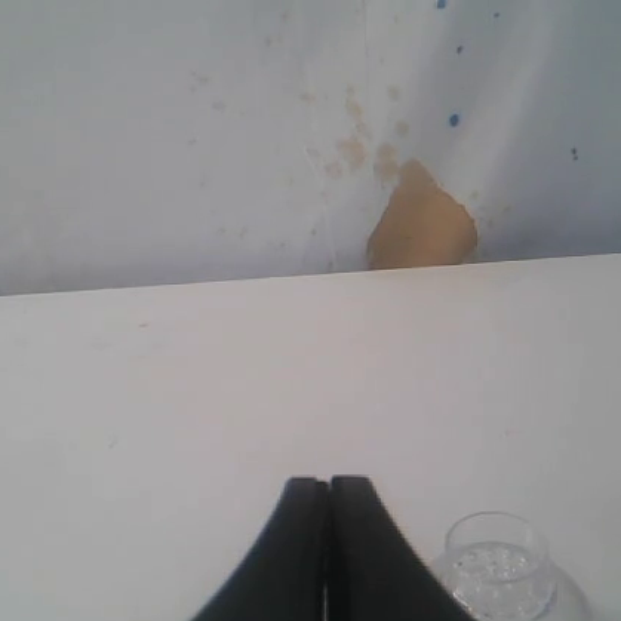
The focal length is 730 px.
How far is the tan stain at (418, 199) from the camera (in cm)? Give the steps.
Actual span ~ 10.2 cm
Opposite edges: (416, 160), (423, 265)
Span in the image = sqrt((423 - 416)**2 + (265 - 160)**2) = 105 px
Depth = focal length * actual span / span in the image = 730 * 10.2 / 105 = 70.9 cm
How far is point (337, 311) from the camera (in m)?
0.631
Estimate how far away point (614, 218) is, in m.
0.681
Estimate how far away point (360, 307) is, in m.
0.636
